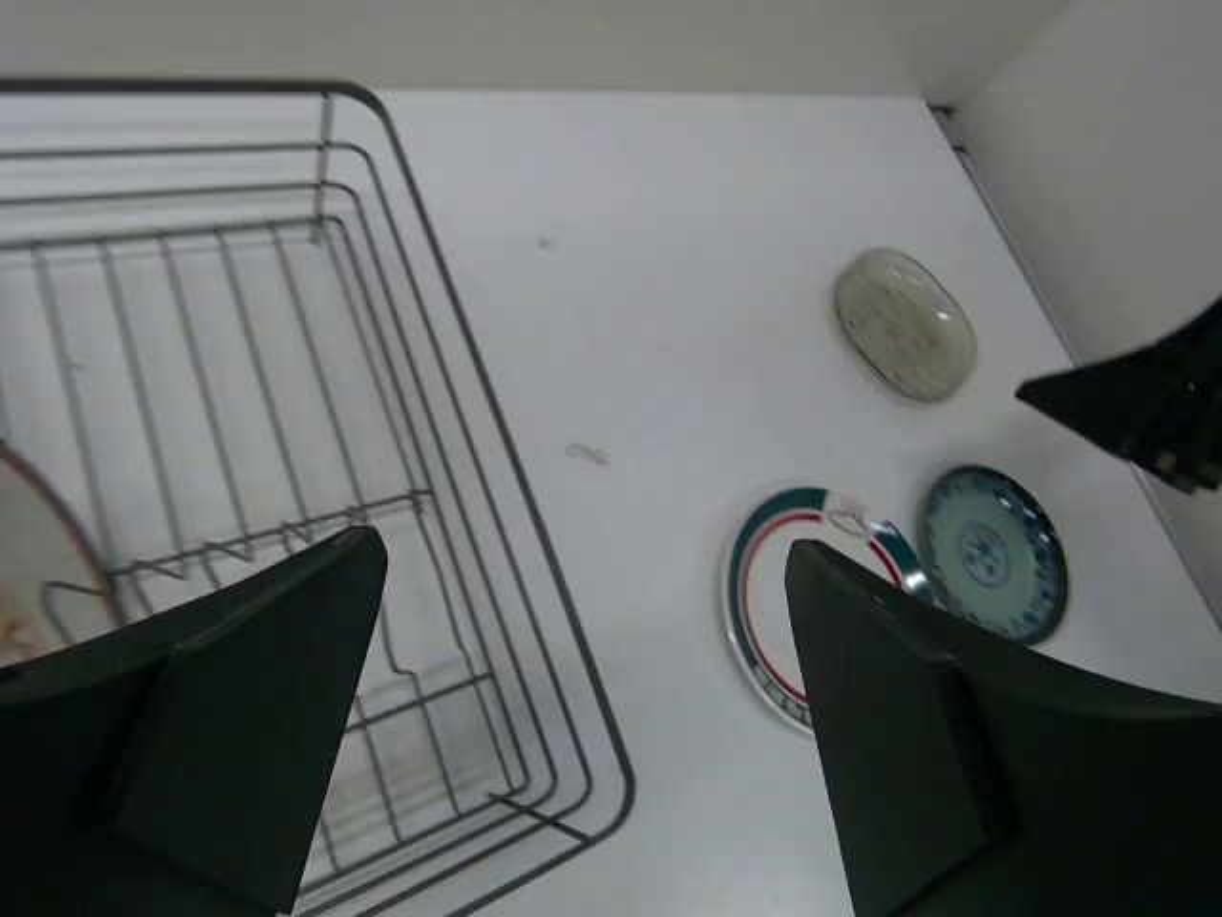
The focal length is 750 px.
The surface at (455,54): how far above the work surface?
~3.2 centimeters
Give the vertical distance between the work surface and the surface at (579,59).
~3.2 centimeters
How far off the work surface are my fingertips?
~30.0 centimeters
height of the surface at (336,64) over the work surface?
~2.1 centimeters
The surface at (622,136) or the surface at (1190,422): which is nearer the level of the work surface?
the surface at (622,136)
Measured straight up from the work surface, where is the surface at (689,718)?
~0.0 centimeters
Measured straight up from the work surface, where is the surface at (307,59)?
~2.4 centimeters
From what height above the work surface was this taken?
~43.6 centimeters
